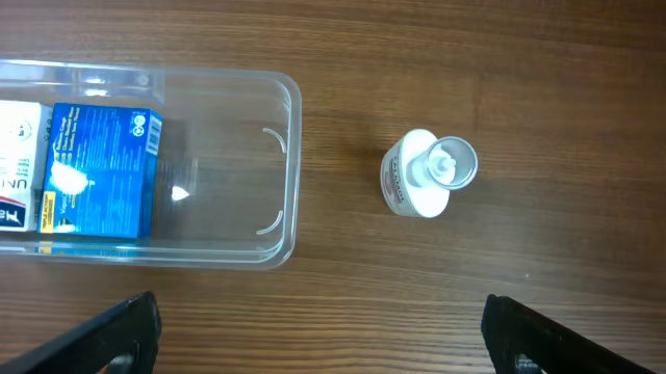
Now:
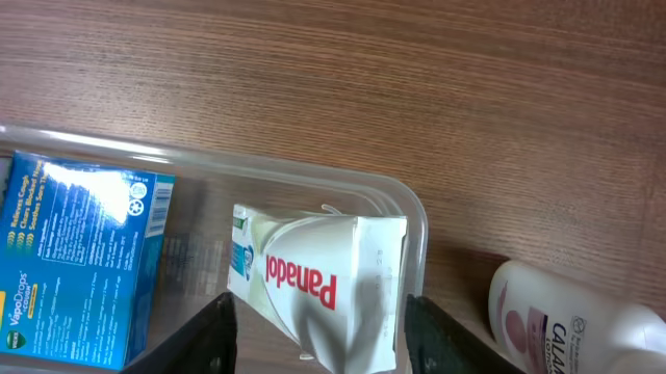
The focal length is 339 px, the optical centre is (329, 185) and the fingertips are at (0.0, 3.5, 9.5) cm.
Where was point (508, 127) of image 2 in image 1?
[382, 66]
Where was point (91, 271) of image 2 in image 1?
[111, 174]
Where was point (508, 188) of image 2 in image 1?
[386, 105]
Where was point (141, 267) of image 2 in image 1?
[144, 170]
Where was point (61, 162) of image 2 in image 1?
[87, 107]
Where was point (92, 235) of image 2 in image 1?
[110, 150]
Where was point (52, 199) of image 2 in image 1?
[83, 130]
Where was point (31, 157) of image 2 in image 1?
[66, 105]
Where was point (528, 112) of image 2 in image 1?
[394, 55]
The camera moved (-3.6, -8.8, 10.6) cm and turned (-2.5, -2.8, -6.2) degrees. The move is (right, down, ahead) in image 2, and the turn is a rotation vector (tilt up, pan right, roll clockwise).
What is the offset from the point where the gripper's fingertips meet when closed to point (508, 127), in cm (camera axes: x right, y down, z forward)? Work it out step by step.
Same point in image 1: (382, 66)
Lens distortion: small
With the camera's turn undone = (382, 66) rotated by (2.5, 2.8, 6.2) degrees = (414, 55)
Shift in x = 414 − 508 = -94 px
Pixels from centre = 414 − 329 = 85 px
Depth = (focal length × move right − pixels from centre × move ahead) ÷ shift = (339 × (-3.6) − 85 × 10.6) ÷ (-94) = (-1220.4 − 901) ÷ (-94) = -2121.4 ÷ (-94) = 22.6 cm
Right of the camera = (x − centre x) × depth ÷ focal length = (508 − 329) × 22.6 ÷ 339 = 11.9 cm
Down from the camera = (y − centre y) × depth ÷ focal length = (127 − 185) × 22.6 ÷ 339 = -3.9 cm
From the fingertips = (right, down, depth) − fingertips = (11.9, -3.9, 22.6) − (0.0, 3.5, 9.5) = (11.9, -7.4, 13.1) cm
Between the fingers? no
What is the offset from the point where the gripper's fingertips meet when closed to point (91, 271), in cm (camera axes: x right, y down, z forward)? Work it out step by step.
Same point in image 1: (111, 174)
Lens distortion: small
With the camera's turn undone = (111, 174) rotated by (2.5, 2.8, 6.2) degrees = (136, 138)
Shift in y = 138 − 271 = -133 px
Pixels from centre = 138 − 185 = -47 px
Depth = (focal length × move down − pixels from centre × move ahead) ÷ shift = (339 × (-8.8) − (-47) × 10.6) ÷ (-133) = (-2983.2 − (-498.2)) ÷ (-133) = -2485 ÷ (-133) = 18.7 cm
Right of the camera ≈ -13.4 cm
Down from the camera ≈ 4.8 cm
From the fingertips = (right, down, depth) − fingertips = (-13.4, 4.8, 18.7) − (0.0, 3.5, 9.5) = (-13.4, 1.3, 9.2) cm
Between the fingers? no
